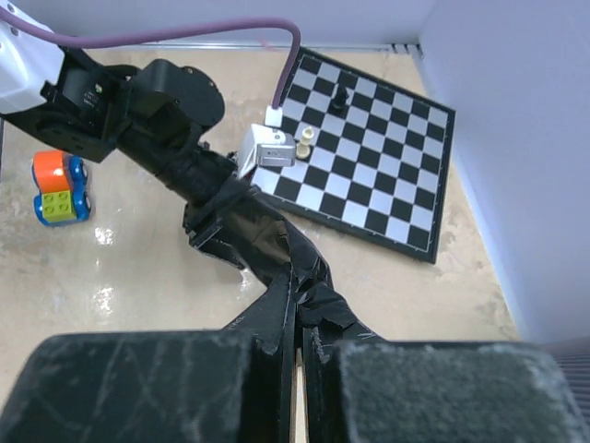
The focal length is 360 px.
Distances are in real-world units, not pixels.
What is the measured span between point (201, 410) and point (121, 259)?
498 millimetres

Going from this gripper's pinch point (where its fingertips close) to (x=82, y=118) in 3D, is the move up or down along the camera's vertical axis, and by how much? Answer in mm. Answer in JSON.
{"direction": "up", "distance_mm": 109}

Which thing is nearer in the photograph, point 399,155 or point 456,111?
point 399,155

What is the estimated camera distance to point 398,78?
2.298 ft

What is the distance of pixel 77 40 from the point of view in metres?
0.293

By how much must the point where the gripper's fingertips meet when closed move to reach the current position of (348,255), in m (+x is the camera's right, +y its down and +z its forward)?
(0.070, 0.024, 0.394)

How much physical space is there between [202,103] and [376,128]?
1.207ft

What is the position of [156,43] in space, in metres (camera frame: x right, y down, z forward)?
(-0.247, -0.309, 0.606)

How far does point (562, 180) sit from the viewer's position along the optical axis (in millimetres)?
504

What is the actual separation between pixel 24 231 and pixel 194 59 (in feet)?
1.217

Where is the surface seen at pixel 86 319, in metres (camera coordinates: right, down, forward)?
(-0.264, 0.113, 0.438)

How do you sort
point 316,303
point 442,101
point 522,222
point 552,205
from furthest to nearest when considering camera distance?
point 442,101 → point 522,222 → point 552,205 → point 316,303

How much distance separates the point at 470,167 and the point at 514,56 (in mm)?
187

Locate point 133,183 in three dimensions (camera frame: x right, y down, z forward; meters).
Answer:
(-0.239, -0.062, 0.511)

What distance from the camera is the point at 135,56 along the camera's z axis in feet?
1.928

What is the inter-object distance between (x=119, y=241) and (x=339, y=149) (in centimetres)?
35.1

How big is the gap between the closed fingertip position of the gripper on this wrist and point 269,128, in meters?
0.273

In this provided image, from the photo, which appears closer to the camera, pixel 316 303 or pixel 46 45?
pixel 316 303

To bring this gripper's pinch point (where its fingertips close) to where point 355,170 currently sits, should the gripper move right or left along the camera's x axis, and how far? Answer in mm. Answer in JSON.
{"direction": "right", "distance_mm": 85}

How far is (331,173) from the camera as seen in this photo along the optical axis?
0.563 meters

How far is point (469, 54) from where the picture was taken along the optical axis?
25.16 inches

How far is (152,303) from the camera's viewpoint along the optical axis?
0.461 meters

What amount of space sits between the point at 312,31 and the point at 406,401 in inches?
30.83

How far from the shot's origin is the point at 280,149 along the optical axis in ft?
1.235

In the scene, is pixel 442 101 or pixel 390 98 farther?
pixel 442 101

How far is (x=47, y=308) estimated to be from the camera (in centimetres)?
43.3

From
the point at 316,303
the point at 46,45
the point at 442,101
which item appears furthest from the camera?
the point at 442,101
